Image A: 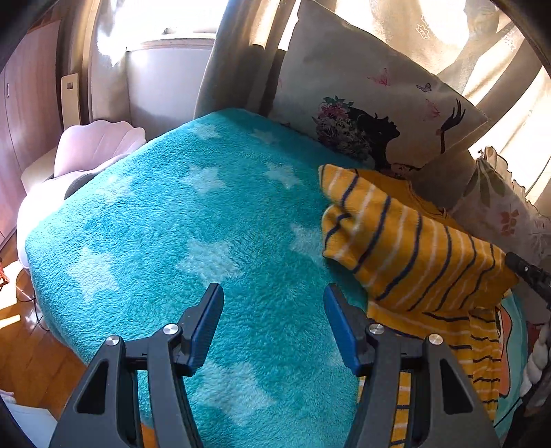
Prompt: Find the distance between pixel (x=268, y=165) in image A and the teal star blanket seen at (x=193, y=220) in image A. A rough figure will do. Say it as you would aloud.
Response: Fourteen centimetres

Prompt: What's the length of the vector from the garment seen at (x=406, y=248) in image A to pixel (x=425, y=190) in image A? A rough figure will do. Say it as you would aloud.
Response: Thirty-nine centimetres

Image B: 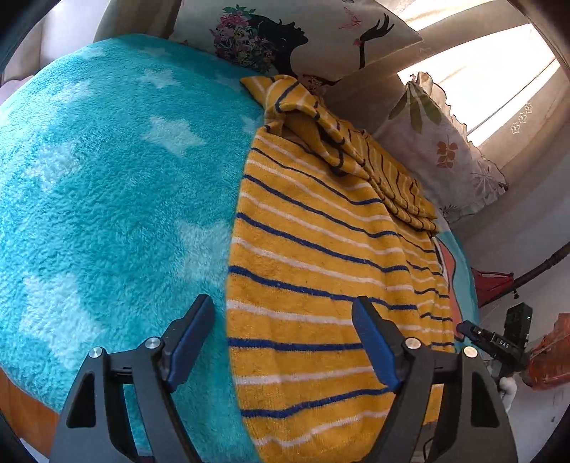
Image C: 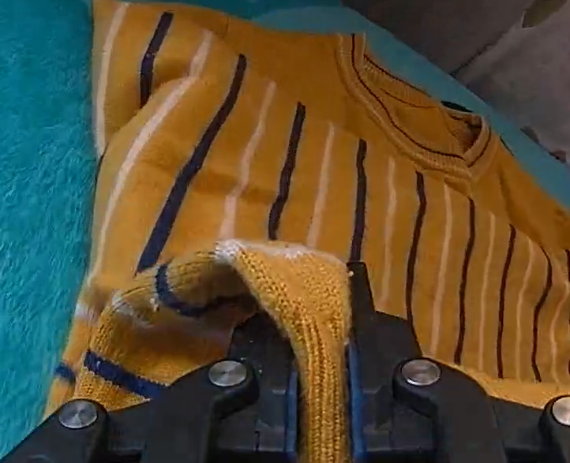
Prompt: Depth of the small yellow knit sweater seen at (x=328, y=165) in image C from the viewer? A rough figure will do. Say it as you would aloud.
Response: Twenty-two centimetres

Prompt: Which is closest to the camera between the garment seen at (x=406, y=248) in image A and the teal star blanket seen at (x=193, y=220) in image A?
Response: The garment

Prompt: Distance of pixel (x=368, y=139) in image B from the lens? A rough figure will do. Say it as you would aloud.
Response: Forty centimetres

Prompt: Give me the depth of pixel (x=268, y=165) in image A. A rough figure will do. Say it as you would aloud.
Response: Twenty-nine centimetres

